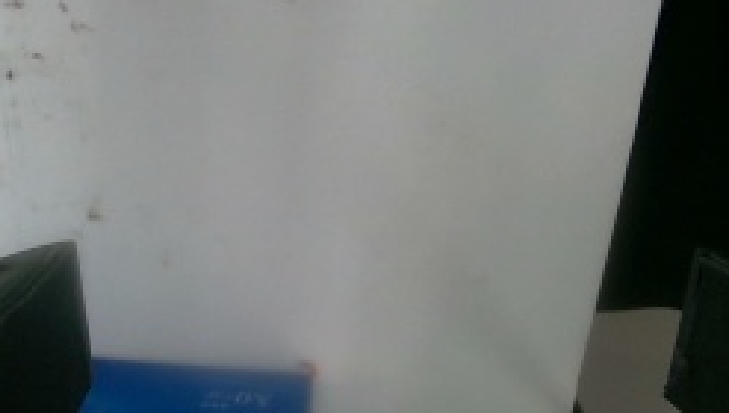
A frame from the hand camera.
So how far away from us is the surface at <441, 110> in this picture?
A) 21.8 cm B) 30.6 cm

B

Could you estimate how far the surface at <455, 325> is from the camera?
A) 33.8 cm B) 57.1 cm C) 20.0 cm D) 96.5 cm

A

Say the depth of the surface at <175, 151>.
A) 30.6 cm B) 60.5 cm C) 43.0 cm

A

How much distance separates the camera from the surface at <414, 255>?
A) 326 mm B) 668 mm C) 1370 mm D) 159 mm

A

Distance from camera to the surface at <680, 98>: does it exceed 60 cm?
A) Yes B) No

B

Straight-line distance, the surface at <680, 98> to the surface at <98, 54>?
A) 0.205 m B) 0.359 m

B

